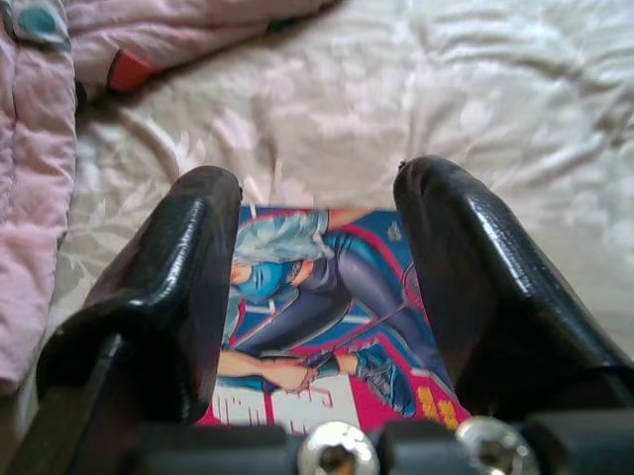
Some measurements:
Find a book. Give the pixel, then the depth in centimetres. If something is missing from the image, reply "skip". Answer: column 317, row 317, 22.3 centimetres
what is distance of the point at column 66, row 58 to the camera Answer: 33.8 centimetres
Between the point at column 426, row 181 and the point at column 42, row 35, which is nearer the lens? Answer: the point at column 426, row 181
